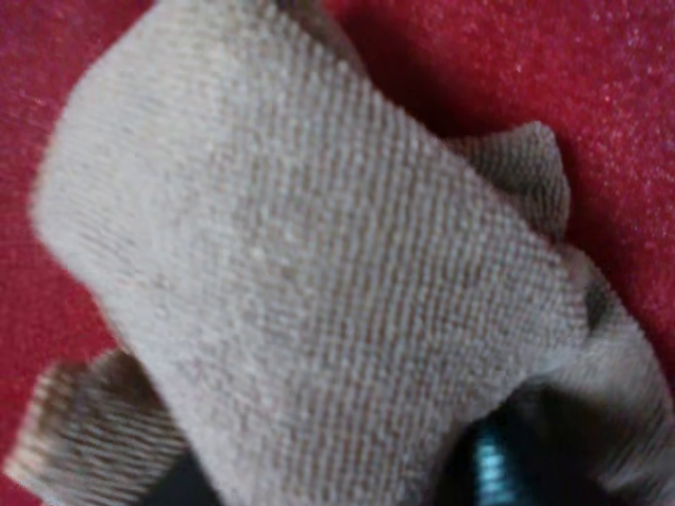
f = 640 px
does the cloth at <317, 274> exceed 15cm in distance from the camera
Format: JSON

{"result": false}

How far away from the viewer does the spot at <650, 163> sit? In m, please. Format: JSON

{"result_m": 0.112}

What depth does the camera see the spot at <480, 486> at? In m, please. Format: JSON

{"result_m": 0.077}

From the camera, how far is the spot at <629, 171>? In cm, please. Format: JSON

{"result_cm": 11.3}

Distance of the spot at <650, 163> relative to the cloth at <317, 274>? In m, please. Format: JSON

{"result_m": 0.067}

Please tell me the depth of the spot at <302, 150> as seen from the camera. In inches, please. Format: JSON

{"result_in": 3.2}

